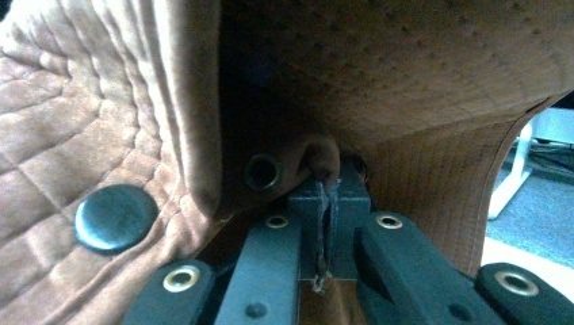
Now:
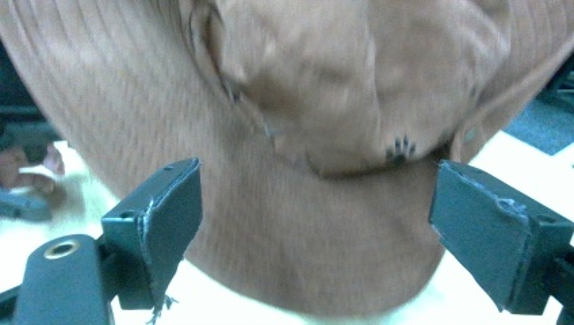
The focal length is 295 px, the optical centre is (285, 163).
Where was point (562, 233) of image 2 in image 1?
on the gripper
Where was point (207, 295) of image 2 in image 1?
out of view
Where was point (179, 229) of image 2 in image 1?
on the gripper
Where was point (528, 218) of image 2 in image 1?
on the gripper
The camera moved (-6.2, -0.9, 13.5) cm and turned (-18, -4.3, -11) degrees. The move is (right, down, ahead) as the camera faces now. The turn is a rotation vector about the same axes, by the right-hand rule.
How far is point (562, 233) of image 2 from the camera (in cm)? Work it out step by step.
Match in image 1: it moves with the camera, so can't triangulate
Depth ≈ 6.2 cm
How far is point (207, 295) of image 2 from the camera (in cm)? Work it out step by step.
Match in image 1: out of view, so can't triangulate
Depth ≈ 26.2 cm
